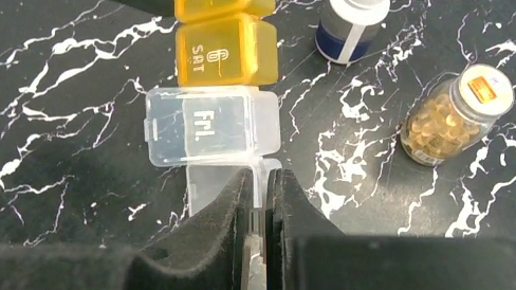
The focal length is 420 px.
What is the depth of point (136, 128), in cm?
33.6
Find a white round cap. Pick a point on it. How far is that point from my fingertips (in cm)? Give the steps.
Where the fingertips would meet: pixel (262, 176), depth ~ 14.9 cm
White round cap: pixel (485, 88), depth ~ 27.8 cm
Forward = object depth - fingertip depth = 27.8 - 14.9 = 12.9 cm
Right of the fingertips ~ 14.3 cm
Down from the fingertips ~ -4.5 cm
Distance = sqrt(forward**2 + right**2 + down**2) = sqrt(12.9**2 + 14.3**2 + (-4.5)**2) = 19.8 cm
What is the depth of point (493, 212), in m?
0.347
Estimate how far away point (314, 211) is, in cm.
10.0
